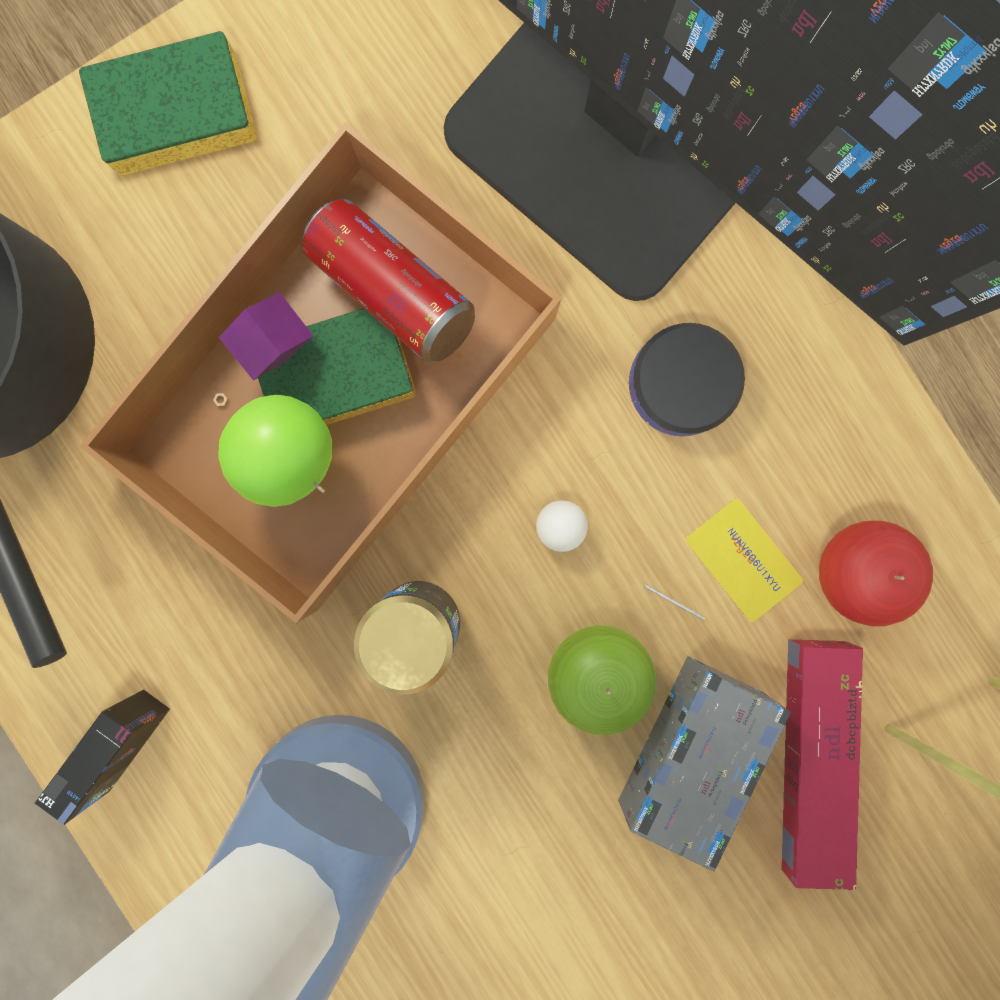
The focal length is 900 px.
<question>depth from camera for the spot at pixel (552, 159)
[A] 70.9 centimeters
[B] 143.4 centimeters
[C] 35.0 centimeters</question>
<answer>A</answer>
<question>Depth of the cube @ (265, 336) from the viewer?
[A] 62.2 centimeters
[B] 133.4 centimeters</question>
<answer>A</answer>
<question>the depth at the ball @ (561, 526)?
[A] 34.1 centimeters
[B] 17.1 centimeters
[C] 67.8 centimeters</question>
<answer>C</answer>
<question>The spot at pixel (524, 33) and the can @ (408, 638): which of them is farther from the lens?
[A] the can @ (408, 638)
[B] the spot at pixel (524, 33)</question>
<answer>B</answer>
<question>distance the box @ (701, 763) and the ball @ (561, 526)
[A] 36.1 centimeters
[B] 19.9 centimeters</question>
<answer>B</answer>
<question>Estimate the camera's range to the box @ (701, 763).
[A] 119.3 centimeters
[B] 406.1 centimeters
[C] 64.7 centimeters
[D] 220.1 centimeters</question>
<answer>C</answer>
<question>From this vantage point, how far off is the spot at pixel (512, 8)?
[A] 620.7 centimeters
[B] 134.7 centimeters
[C] 289.2 centimeters
[D] 62.7 centimeters</question>
<answer>D</answer>
<question>closer one? the spot at pixel (344, 759) / the spot at pixel (936, 326)
[A] the spot at pixel (344, 759)
[B] the spot at pixel (936, 326)</question>
<answer>B</answer>
